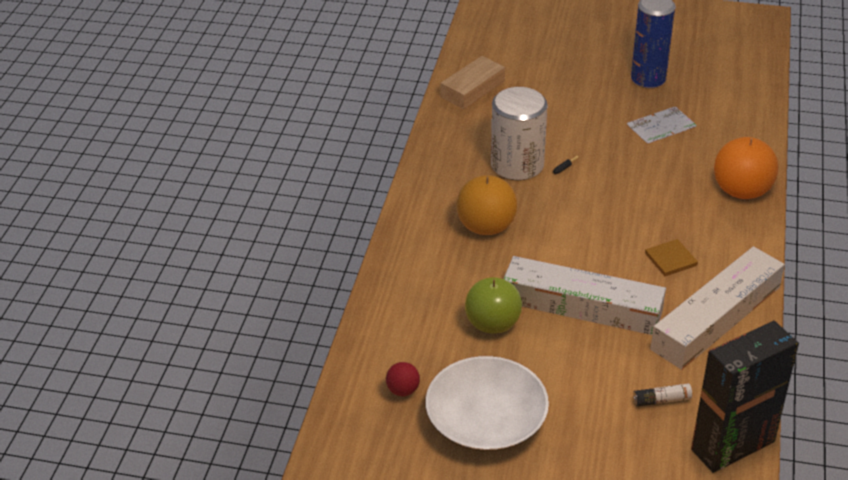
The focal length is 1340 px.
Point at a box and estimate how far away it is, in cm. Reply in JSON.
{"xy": [587, 295], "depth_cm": 161.2}
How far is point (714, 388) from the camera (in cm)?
139.1
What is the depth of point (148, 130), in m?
3.316
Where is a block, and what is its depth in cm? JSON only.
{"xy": [472, 82], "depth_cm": 197.1}
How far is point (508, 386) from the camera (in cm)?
154.4
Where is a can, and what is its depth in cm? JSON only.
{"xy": [652, 42], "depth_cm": 193.8}
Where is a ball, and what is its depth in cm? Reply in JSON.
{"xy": [402, 379], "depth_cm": 152.1}
